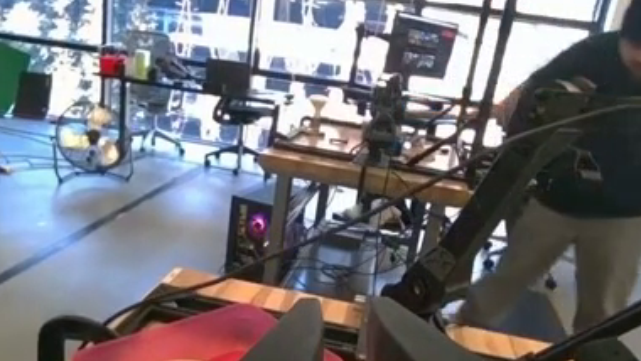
**Question:** Point (83,19) is how far from the camera? I need it in cm. Number only.
**Answer:** 479

**Question:** Give an estimate of the distance between point (58,226) and point (172,333). I need it in cm. Number only.
**Answer:** 303

**Question:** From the camera's point of view, which is nearer: point (255,242) or point (58,226)?
**Answer:** point (255,242)

